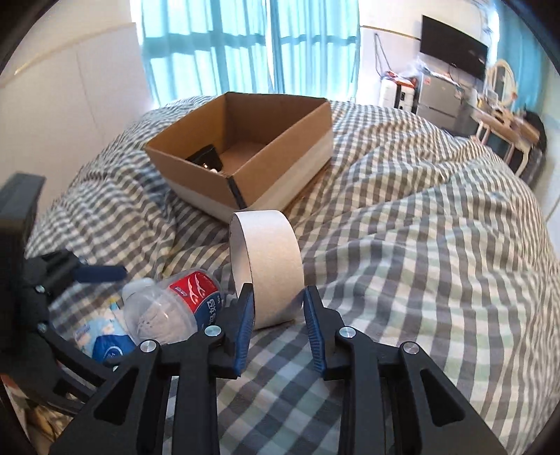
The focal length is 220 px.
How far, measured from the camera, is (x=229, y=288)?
0.682 ft

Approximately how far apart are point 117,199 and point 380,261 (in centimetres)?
33.6

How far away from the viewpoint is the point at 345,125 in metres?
0.410

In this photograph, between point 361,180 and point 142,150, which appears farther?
point 142,150

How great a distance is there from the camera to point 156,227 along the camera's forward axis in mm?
260

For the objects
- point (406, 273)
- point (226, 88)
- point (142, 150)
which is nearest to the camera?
point (406, 273)

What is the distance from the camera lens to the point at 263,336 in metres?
0.123

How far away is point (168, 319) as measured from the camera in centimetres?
13.4

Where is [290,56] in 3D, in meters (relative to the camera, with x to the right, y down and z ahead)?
(0.115, -1.906, 1.722)

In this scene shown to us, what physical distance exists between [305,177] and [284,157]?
0.060 meters

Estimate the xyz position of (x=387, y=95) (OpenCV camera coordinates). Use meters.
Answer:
(0.900, -1.162, 1.352)

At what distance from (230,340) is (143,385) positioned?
38 millimetres

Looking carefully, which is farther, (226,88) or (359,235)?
(226,88)

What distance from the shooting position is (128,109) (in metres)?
0.677

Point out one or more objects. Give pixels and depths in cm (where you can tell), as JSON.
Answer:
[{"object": "grey-and-white checked bedspread", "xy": [420, 245], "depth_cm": 14.8}, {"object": "red label", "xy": [194, 289]}]

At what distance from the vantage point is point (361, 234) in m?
0.206

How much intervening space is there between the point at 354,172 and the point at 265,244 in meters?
0.240

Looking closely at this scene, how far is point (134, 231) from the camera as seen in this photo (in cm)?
24.6
